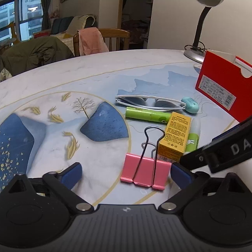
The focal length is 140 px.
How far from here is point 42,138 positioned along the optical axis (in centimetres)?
19.1

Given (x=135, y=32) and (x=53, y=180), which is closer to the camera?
(x=53, y=180)

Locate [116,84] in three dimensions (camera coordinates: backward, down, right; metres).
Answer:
(-0.315, -0.094, -0.022)

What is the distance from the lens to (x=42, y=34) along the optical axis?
7.624 feet

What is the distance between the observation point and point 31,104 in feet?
0.81

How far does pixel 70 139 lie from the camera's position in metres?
0.20

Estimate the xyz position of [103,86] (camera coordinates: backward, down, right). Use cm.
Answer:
(-30.4, -8.5, -4.9)

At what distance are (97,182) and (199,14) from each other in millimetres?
1031

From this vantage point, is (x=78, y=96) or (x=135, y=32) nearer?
(x=78, y=96)

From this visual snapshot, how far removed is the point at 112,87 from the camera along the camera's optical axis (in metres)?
0.30

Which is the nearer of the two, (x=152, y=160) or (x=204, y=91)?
(x=152, y=160)

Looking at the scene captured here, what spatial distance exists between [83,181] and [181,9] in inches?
43.67

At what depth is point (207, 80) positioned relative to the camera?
0.974 feet

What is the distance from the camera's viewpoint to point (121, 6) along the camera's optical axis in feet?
5.11

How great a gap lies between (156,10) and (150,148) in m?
1.18

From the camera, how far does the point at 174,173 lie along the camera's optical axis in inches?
4.81

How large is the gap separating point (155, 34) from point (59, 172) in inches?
47.41
